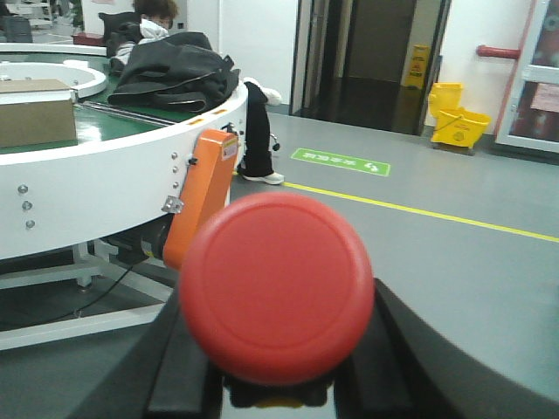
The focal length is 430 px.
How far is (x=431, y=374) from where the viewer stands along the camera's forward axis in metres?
0.08

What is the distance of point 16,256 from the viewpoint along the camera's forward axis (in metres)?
0.91

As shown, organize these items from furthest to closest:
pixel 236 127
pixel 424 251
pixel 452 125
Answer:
1. pixel 452 125
2. pixel 424 251
3. pixel 236 127

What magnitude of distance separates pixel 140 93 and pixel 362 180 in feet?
6.62

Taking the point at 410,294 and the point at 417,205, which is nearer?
the point at 410,294

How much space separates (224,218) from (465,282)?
88.56 inches

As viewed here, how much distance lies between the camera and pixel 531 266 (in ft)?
7.47

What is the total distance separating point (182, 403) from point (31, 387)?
159.0 centimetres

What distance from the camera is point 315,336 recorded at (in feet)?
0.26

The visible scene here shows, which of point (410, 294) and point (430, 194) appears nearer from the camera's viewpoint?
point (410, 294)

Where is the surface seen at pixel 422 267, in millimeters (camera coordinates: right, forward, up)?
(725, 2177, -365)

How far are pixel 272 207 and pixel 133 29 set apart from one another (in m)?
2.21

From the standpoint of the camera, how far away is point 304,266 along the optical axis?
0.09 metres

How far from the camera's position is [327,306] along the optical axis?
0.08 metres

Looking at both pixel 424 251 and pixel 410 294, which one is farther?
pixel 424 251

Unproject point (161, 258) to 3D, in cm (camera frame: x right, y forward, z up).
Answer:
(-34.4, 127.6, -18.8)

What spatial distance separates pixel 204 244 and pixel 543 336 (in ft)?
6.94

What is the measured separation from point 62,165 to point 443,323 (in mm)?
1561

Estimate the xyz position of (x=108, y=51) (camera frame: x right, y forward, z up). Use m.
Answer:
(-0.793, 2.044, 0.677)

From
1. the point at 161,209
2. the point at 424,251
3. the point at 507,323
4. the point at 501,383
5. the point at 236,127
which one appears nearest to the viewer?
the point at 501,383

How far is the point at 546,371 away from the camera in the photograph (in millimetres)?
1623

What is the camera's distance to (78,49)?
84.01 inches

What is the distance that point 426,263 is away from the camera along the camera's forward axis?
2222mm
